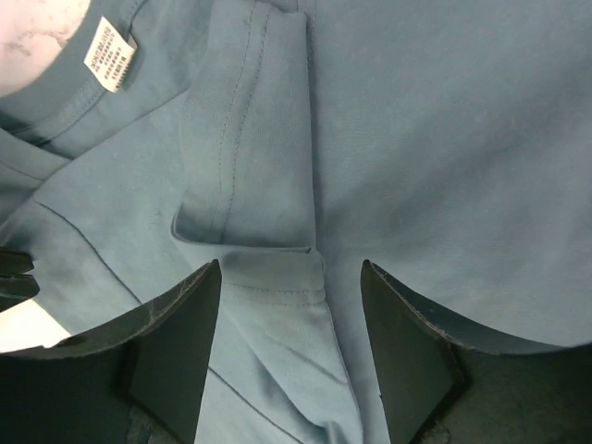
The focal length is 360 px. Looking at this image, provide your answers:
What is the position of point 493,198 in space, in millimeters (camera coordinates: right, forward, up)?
(78, 141, 10)

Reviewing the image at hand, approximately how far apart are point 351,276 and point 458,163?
6.6 centimetres

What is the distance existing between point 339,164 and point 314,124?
0.78 inches

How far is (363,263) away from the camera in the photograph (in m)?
0.156

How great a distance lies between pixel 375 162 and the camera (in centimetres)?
14.9

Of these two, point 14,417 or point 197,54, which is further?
point 197,54

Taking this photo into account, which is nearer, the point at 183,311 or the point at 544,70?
the point at 183,311

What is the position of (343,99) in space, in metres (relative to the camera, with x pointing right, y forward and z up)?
(0.020, 0.146, 0.050)

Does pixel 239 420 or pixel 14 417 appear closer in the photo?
pixel 14 417

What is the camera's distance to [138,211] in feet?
0.624

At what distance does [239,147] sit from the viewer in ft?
0.512

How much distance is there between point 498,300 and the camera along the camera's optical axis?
0.151 m

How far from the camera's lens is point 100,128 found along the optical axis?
0.183m

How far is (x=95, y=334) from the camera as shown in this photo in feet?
0.265

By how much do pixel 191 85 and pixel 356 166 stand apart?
3.05 inches

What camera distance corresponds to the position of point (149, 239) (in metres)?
0.193

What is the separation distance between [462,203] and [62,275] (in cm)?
22.8
